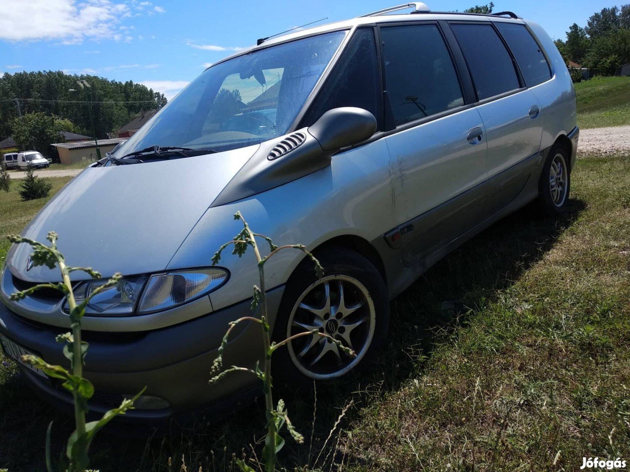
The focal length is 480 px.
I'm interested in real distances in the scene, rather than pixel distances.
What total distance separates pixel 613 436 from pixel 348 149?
166 centimetres

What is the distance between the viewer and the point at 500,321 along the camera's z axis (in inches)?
108

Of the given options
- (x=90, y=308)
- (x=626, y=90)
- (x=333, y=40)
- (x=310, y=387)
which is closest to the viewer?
(x=90, y=308)

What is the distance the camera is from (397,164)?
2652 mm

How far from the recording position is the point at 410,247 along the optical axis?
281 centimetres

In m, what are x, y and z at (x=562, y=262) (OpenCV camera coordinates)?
(1.77, 0.19, 3.45)

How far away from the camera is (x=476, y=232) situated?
3477mm

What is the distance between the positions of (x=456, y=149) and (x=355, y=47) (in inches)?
36.4

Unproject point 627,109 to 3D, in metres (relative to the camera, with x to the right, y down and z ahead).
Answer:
(12.84, -5.21, 19.80)

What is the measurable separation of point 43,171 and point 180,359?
42559mm

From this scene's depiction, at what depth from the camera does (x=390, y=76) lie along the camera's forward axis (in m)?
2.87

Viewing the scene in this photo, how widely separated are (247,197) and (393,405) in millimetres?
1146

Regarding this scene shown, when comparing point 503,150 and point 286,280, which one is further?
point 503,150

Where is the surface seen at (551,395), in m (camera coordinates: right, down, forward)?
(1.03, 0.69, 2.09)

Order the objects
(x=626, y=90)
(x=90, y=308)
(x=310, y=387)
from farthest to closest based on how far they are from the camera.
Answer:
(x=626, y=90) > (x=310, y=387) > (x=90, y=308)

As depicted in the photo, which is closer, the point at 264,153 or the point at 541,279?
the point at 264,153

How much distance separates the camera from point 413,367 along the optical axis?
2.47m

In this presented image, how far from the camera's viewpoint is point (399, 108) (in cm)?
285

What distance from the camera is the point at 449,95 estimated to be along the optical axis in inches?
128

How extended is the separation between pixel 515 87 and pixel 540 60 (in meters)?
0.80

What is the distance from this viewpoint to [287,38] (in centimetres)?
313

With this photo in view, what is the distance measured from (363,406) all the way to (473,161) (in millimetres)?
1851

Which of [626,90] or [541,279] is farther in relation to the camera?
[626,90]
